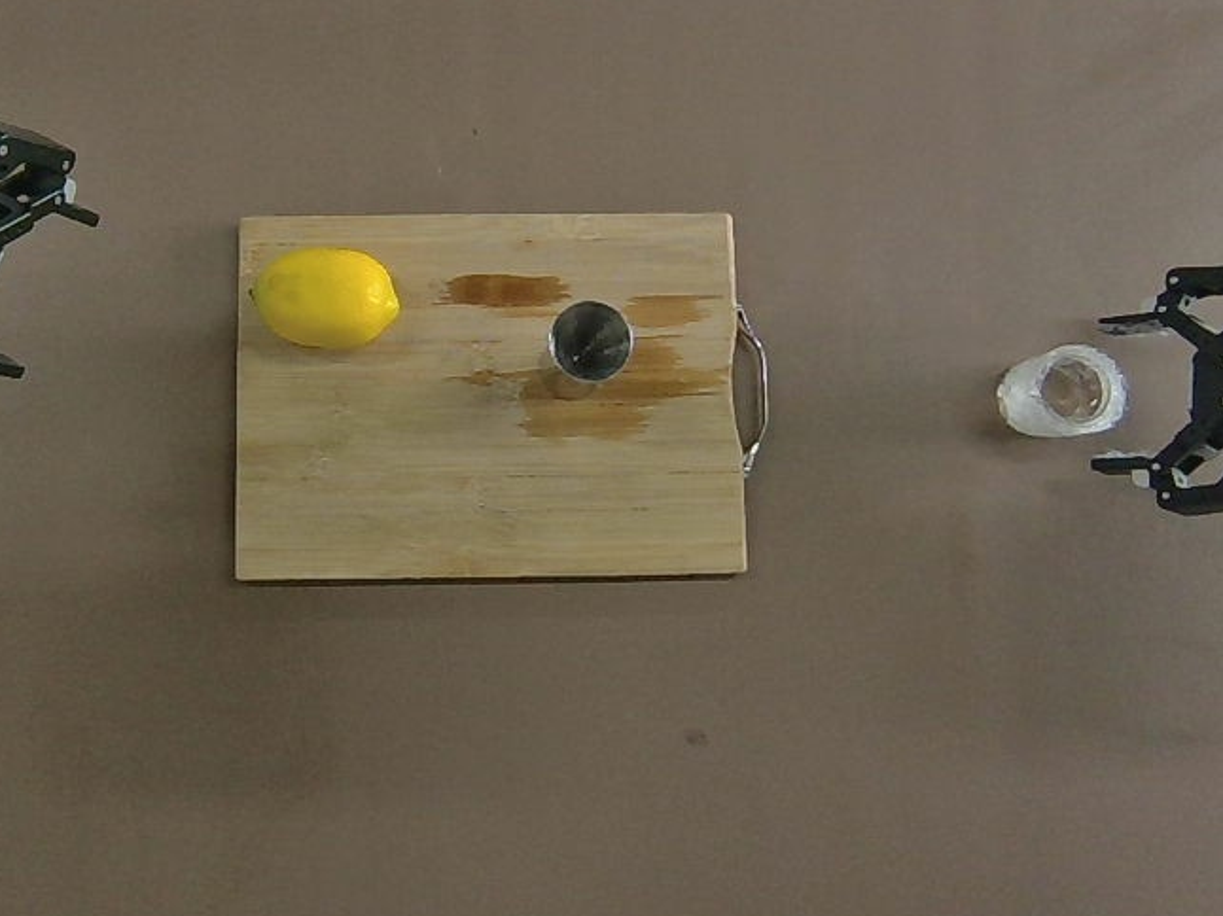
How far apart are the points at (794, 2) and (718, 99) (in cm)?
9.2
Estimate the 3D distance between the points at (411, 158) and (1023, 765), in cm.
57.4
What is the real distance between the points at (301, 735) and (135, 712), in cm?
11.0
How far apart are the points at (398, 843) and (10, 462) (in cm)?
35.9
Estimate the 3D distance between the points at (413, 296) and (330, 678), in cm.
25.9
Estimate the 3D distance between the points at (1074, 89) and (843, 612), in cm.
40.4
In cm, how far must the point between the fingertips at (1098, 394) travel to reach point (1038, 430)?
4.4
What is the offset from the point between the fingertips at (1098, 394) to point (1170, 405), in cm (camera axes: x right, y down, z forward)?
6.6, 0.8, 3.5
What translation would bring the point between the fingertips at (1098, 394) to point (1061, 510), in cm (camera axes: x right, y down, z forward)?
-1.6, 7.8, 2.0
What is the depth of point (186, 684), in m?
0.851
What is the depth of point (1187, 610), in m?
0.859
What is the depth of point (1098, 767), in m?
0.850
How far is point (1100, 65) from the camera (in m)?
0.920
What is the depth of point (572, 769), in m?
0.848
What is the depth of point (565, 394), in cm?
86.3
